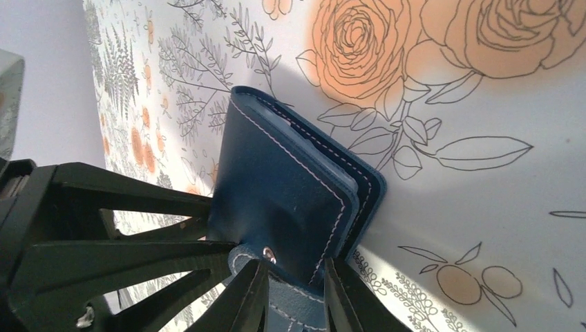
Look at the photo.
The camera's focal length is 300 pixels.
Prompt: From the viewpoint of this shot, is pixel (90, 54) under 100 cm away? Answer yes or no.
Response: Yes.

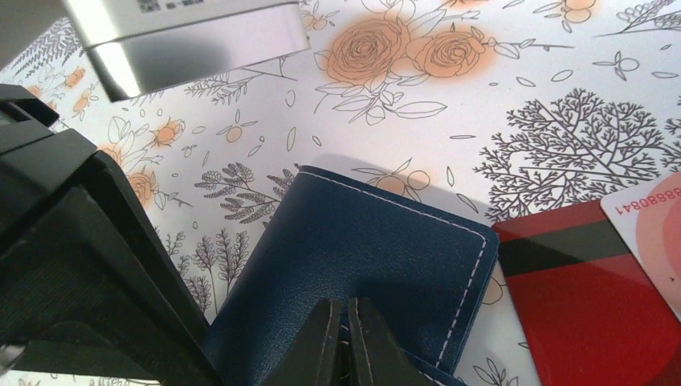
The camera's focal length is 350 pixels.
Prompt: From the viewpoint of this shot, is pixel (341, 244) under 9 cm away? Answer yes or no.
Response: No.

